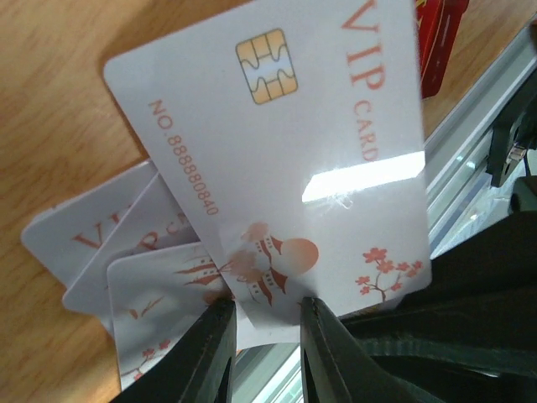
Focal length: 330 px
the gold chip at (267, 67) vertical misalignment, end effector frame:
up by 6.7cm
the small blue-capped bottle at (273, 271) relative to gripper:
not in view
